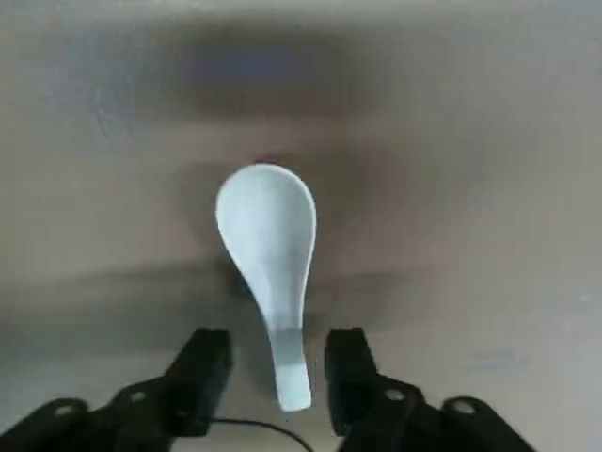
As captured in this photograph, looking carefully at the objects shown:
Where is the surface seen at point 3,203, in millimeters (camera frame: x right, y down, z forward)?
(-116, -10, 140)

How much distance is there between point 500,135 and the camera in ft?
0.451

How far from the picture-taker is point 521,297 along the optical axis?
177 millimetres

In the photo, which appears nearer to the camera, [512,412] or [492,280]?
[492,280]

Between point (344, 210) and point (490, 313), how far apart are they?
3.79 inches

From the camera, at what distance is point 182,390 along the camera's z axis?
0.341 ft

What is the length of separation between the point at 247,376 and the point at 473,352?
121mm

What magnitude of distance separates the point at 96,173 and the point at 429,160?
0.127m

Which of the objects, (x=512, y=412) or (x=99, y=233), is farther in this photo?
(x=512, y=412)

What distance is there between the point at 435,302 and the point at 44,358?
7.66 inches

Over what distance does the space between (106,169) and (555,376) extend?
0.830 ft

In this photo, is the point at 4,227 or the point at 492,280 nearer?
the point at 4,227

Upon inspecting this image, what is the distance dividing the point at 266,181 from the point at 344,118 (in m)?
0.036

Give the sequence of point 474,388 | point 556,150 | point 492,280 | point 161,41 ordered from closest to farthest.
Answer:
point 161,41, point 556,150, point 492,280, point 474,388

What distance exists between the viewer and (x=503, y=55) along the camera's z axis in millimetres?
124

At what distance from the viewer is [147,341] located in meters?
0.177

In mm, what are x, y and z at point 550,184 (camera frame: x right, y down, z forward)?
(101, -19, 148)

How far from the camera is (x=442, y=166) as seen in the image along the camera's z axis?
0.466ft

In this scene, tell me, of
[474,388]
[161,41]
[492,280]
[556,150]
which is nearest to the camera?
[161,41]

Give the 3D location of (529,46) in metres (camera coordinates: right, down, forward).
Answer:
(0.077, -0.063, 0.123)

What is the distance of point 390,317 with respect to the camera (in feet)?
0.585

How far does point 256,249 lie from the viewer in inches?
5.62

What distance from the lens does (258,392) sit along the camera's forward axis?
199 mm
